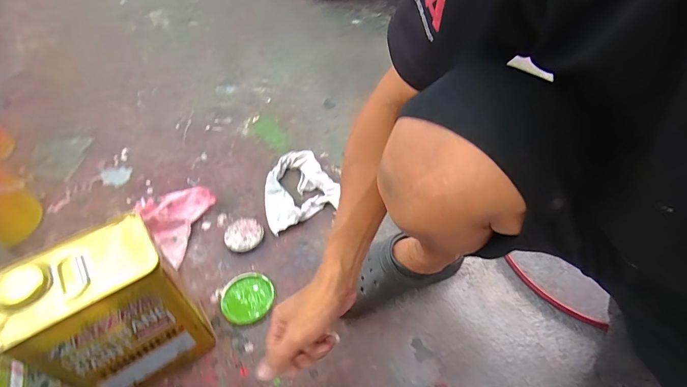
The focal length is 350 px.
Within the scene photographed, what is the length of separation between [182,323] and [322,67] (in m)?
0.94

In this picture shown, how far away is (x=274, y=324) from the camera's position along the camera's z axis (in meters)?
0.44

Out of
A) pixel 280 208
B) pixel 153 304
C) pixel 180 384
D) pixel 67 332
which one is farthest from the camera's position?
pixel 280 208

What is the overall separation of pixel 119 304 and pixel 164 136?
0.67 metres

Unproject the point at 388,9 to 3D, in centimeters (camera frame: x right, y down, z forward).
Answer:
(19.1, -78.0, 149.6)

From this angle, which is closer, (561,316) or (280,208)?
(561,316)

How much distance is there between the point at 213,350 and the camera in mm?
577

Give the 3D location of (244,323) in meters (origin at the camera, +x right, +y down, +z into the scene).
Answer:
(-0.172, 0.225, 0.608)

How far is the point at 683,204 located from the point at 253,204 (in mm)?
703

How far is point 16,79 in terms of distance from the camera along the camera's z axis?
114.0 cm

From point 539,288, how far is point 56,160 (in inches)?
46.16

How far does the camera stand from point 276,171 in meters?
0.82

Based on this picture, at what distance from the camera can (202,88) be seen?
109.9 cm

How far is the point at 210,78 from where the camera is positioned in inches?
44.74

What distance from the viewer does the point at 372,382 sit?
545 millimetres

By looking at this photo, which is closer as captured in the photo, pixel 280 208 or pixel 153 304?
pixel 153 304

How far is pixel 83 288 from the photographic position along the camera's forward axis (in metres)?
0.39

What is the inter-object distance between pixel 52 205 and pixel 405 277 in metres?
0.81

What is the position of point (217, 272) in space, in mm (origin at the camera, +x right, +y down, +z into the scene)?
(-245, 154, 686)

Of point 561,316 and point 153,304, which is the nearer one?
point 153,304

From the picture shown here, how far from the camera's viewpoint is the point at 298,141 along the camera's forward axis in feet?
3.06

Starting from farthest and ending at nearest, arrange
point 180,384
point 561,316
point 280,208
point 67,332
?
point 280,208, point 561,316, point 180,384, point 67,332

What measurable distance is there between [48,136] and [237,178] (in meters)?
0.61
